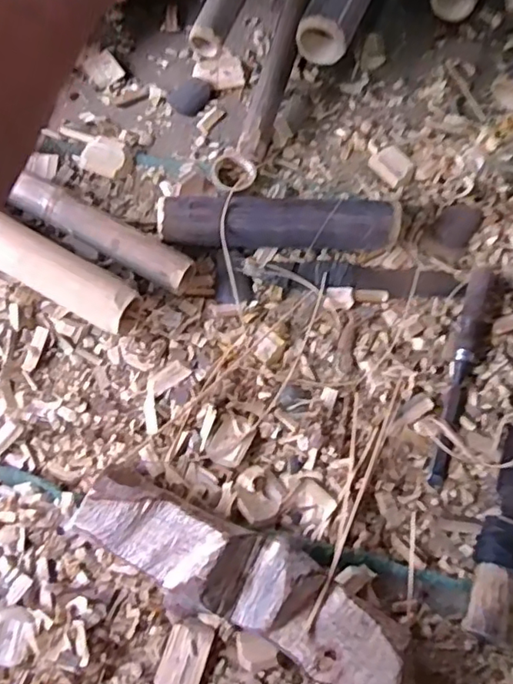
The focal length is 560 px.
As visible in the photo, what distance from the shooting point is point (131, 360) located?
615 mm

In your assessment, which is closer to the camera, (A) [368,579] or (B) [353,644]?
(B) [353,644]

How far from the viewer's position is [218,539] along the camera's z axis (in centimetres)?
51.4

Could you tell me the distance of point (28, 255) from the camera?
57.6 centimetres

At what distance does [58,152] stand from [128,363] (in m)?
0.295

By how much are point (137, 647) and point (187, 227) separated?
16.62 inches

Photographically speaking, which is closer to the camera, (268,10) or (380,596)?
(380,596)

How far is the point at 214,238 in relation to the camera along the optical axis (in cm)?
61.7

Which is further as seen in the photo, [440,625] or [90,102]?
[90,102]

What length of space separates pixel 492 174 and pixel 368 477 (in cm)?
41.1

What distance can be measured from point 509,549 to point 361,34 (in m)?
0.666

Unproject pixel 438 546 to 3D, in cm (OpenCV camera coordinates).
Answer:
(18.4, 20.8, 57.0)

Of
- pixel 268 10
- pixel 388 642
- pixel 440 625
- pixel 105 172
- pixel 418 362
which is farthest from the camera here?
pixel 268 10

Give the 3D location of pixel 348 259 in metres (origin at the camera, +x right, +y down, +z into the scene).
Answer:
(0.108, -0.098, 0.660)

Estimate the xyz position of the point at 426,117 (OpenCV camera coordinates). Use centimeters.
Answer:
(22.2, -29.4, 72.3)

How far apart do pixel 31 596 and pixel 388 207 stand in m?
0.541

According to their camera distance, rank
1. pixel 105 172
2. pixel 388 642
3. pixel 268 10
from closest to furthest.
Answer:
pixel 388 642 → pixel 105 172 → pixel 268 10

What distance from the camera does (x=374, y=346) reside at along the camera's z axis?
62.2 centimetres

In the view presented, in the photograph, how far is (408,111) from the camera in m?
0.727

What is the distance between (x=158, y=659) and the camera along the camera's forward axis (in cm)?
53.0

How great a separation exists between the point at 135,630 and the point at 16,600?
4.61 inches

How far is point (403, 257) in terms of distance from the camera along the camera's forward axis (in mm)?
655

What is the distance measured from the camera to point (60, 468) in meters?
0.585
